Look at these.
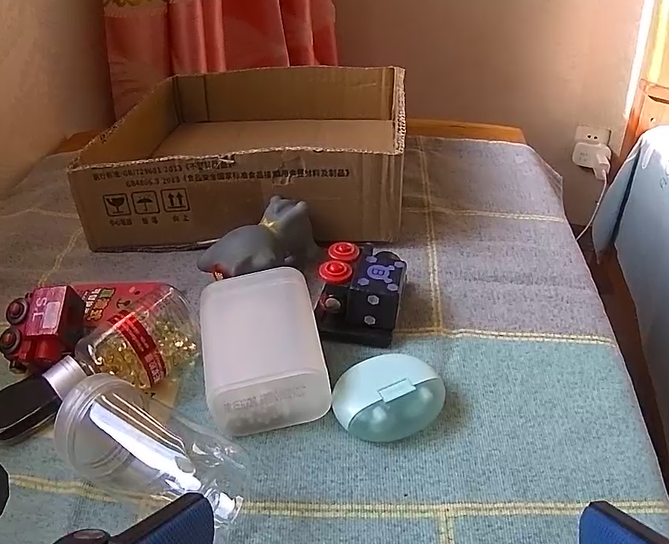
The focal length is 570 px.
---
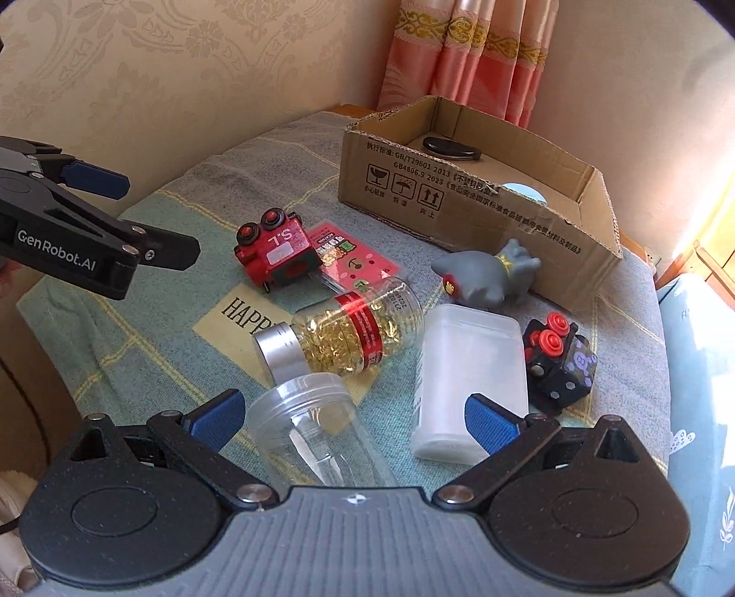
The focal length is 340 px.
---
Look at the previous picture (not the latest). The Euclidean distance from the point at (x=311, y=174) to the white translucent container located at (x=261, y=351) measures 16 centimetres.
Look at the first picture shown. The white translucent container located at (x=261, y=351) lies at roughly 28 centimetres from the camera.
